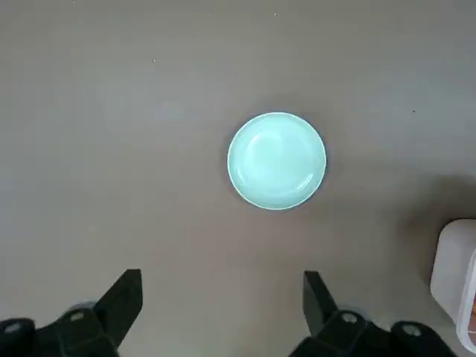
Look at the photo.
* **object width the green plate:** 20.5 centimeters
